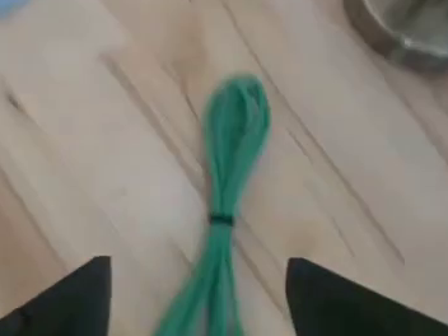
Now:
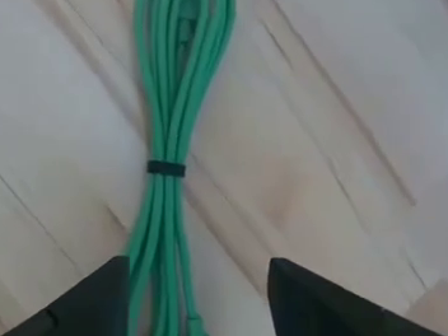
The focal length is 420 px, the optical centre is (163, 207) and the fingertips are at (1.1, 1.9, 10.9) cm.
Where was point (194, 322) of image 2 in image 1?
[238, 335]
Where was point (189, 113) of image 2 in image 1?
[239, 182]
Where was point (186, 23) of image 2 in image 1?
[238, 129]
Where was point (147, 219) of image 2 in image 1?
[207, 257]
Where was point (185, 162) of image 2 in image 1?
[234, 214]
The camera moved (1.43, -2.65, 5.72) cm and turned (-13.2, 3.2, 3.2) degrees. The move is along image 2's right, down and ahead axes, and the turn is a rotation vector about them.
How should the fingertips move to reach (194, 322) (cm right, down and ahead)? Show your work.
In image 1: (238, 335)
Lens distortion: small
Corrected for the turn = (238, 335) rotated by (13.2, -3.2, -3.2) degrees = (215, 230)
Disparity in y = 230 - 322 = -92 px
Pixels from centre = 230 - 207 = 23 px
Depth = (focal length · move down - pixels from centre · move ahead) / disparity = (420 · (-2.65) - 23 · 5.72) / (-92) = (-1113 - 131.56) / (-92) = -1244.56 / (-92) = 13.5 cm
Right of the camera = (x - centre x) · depth / focal length = (194 - 163) · 13.5 / 420 = 1.0 cm
Down from the camera = (y - centre y) · depth / focal length = (322 - 207) · 13.5 / 420 = 3.7 cm
From the fingertips = (right, down, depth) - fingertips = (1.0, 3.7, 13.5) - (1.1, 1.9, 10.9) = (-0.1, 1.8, 2.6) cm
Between the fingers? no
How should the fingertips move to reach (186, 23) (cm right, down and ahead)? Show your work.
In image 1: (238, 129)
Lens distortion: small
Corrected for the turn = (238, 129) rotated by (13.2, -3.2, -3.2) degrees = (211, 20)
Disparity in x = 211 - 186 = 25 px
Pixels from centre = 211 - 163 = 48 px
Depth = (focal length · move right - pixels from centre · move ahead) / disparity = (420 · 1.43 - 48 · 5.72) / 25 = (600.6 - 274.56) / 25 = 326.04 / 25 = 13.0 cm
Right of the camera = (x - centre x) · depth / focal length = (186 - 163) · 13.0 / 420 = 0.7 cm
Down from the camera = (y - centre y) · depth / focal length = (23 - 207) · 13.0 / 420 = -5.7 cm
From the fingertips = (right, down, depth) - fingertips = (0.7, -5.7, 13.0) - (1.1, 1.9, 10.9) = (-0.4, -7.6, 2.1) cm
Between the fingers? no
